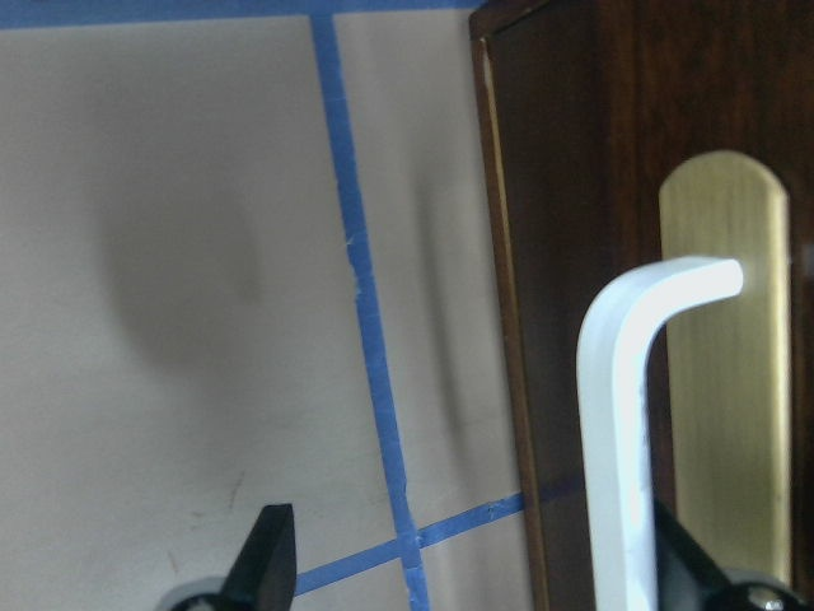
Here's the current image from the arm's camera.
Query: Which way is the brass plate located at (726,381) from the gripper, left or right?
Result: Right, judging by the image.
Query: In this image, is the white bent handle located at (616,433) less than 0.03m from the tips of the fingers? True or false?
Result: False.
